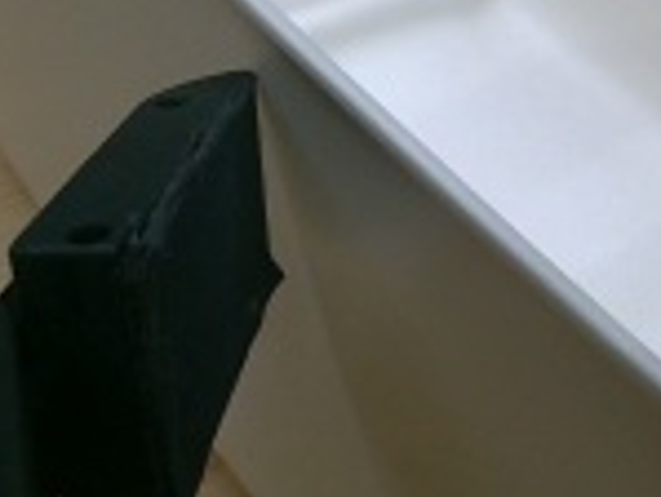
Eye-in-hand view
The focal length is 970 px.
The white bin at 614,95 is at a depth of 11.3 inches.
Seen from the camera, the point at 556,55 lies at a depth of 11.7 inches.
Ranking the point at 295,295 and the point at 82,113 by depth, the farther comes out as the point at 82,113.
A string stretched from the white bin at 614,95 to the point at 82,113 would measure 6.7 inches.
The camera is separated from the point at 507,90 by 11.4 inches.
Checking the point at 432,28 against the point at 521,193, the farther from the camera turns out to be the point at 432,28.
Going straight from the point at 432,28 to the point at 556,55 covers 1.6 inches.
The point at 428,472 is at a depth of 4.6 inches.
